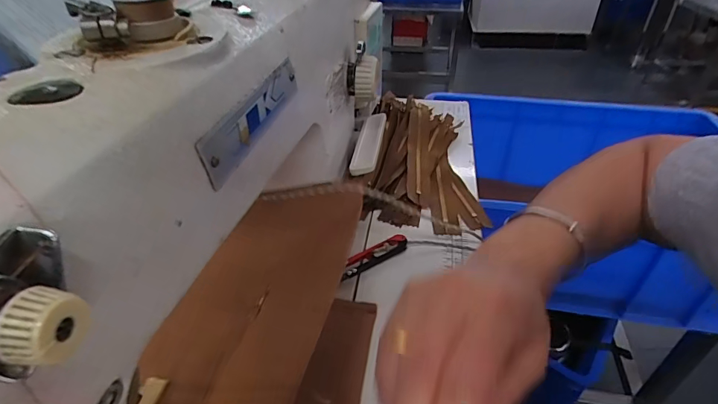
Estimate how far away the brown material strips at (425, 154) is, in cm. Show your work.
Edge pixels: (412, 97), (413, 226)
True size ≈ 15.7 cm
Size in the image = √((413 − 412)² + (226 − 97)²) = 129 px
Focal length ≈ 410 px
Depth = focal length × true size / size in the image = 410 × 15.7 / 129 = 49.9 cm
